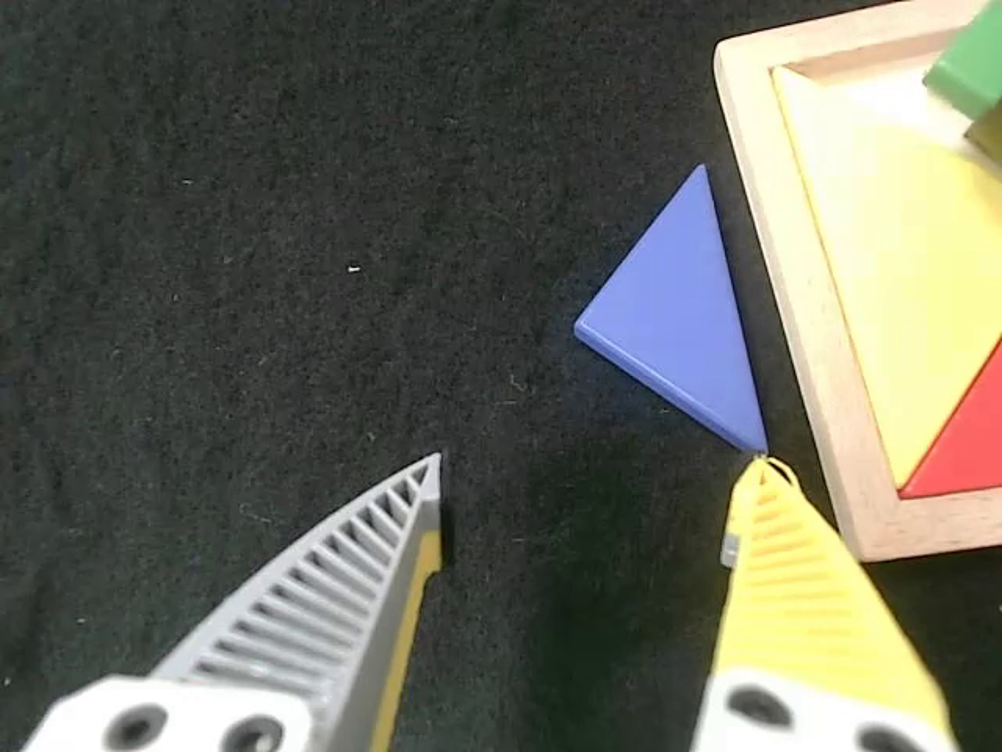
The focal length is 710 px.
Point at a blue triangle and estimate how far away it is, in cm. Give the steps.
Pixel: (677, 314)
Opposite edges: (582, 342), (738, 307)
Apparent span = sqrt((738 - 582)^2 + (342 - 307)^2) = 160 px
True span ≈ 3.3 cm
Depth = focal length * true span / apparent span = 710 * 3.3 / 160 = 14.6 cm
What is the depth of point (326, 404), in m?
0.162
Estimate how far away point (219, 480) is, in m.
0.161
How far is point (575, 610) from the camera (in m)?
0.142
